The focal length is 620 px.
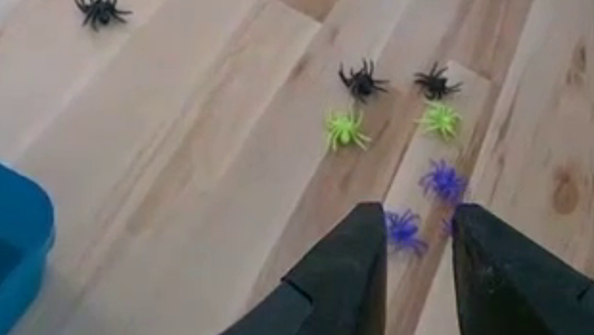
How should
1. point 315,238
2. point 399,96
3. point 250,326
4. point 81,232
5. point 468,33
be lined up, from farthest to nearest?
1. point 468,33
2. point 399,96
3. point 315,238
4. point 81,232
5. point 250,326

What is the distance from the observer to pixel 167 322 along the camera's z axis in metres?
0.312

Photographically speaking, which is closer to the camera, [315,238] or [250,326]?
[250,326]

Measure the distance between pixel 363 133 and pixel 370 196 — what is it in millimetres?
43

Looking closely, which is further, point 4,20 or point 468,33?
point 468,33

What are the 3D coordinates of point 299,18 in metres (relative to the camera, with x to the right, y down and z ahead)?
(0.003, -0.102, 0.418)

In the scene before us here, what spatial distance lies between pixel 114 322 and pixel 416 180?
18.6cm

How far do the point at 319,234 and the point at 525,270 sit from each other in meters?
0.275

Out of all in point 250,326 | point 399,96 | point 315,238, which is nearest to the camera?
point 250,326

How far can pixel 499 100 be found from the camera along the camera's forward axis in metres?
0.424

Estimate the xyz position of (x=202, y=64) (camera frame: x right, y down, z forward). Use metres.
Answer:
(-0.056, -0.063, 0.383)

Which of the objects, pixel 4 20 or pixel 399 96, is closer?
pixel 4 20

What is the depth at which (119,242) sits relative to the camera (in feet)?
1.066

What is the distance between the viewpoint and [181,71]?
0.378 meters

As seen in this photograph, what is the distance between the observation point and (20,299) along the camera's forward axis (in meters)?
0.277

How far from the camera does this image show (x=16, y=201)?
274 millimetres

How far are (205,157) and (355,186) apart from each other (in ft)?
0.287

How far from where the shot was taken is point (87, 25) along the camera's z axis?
0.378m

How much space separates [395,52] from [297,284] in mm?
367

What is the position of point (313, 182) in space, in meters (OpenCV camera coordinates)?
(0.011, 0.008, 0.363)

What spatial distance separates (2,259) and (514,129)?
31.3 cm

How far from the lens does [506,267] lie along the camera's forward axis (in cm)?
7.8

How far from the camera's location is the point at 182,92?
0.372 m
